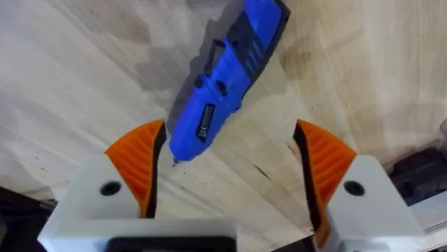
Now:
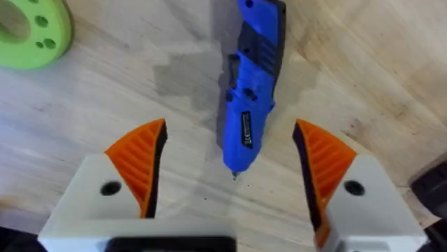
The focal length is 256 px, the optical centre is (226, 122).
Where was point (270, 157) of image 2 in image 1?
[216, 153]
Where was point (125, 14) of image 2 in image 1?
out of view
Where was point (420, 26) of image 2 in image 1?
[379, 73]
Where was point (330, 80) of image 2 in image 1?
[295, 95]
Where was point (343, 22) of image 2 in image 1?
[327, 48]
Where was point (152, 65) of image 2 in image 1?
[124, 20]
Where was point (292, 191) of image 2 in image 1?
[223, 186]
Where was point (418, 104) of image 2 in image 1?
[350, 136]
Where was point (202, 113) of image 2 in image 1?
[164, 90]
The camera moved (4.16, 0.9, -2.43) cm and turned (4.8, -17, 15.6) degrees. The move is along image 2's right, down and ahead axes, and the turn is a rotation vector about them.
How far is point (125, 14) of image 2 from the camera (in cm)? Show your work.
In image 1: out of view, so can't triangulate
Estimated depth: about 24.4 cm
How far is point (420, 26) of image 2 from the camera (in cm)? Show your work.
In image 1: (379, 73)
Lens distortion: small
With the camera's turn undone = (379, 73) rotated by (-4.8, 17, -15.6) degrees = (479, 25)
Disparity in x = 479 - 420 = 59 px
Pixels from centre = 479 - 226 = 253 px
Depth = (focal length * move right - pixels from centre * move ahead) / disparity = (256 * 4.16 - 253 * (-2.43)) / 59 = (1064.96 - (-614.79)) / 59 = 1679.75 / 59 = 28.5 cm
